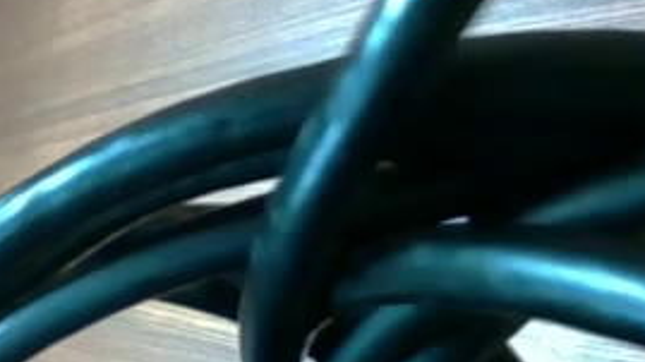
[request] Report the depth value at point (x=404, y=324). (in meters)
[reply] ~0.073 m
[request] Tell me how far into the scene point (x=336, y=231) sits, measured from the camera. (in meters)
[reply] ~0.069 m
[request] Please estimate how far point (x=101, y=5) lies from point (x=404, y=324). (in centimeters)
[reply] ~52.5 cm
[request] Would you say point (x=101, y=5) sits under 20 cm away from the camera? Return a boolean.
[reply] False
